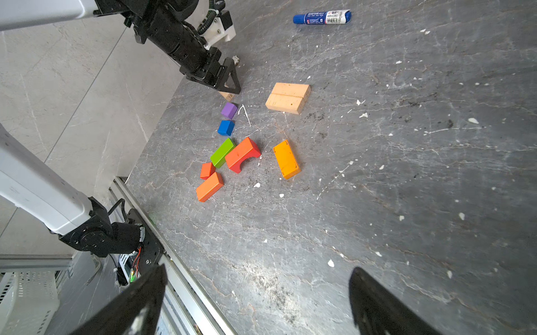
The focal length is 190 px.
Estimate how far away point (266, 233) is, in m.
0.298
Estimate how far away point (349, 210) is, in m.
0.248
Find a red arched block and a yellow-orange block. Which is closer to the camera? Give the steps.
Red arched block: at (247, 150), depth ≈ 34.0 cm
Yellow-orange block: at (286, 159), depth ≈ 30.7 cm
Comparison: 30.7 < 34.0
Closer: yellow-orange block
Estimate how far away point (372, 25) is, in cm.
32.3
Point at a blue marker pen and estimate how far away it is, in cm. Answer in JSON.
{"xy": [334, 16], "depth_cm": 35.3}
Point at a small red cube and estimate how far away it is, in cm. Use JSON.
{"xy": [207, 168], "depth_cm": 40.2}
